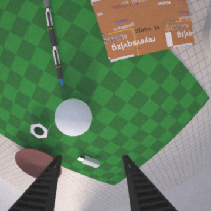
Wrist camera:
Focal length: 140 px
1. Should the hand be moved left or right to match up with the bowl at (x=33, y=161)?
left
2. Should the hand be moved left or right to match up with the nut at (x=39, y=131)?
left
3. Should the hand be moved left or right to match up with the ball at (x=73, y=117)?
left
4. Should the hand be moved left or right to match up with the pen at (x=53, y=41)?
left
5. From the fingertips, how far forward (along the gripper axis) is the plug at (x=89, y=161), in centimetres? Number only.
9.9
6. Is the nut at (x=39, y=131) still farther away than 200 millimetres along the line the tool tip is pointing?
No
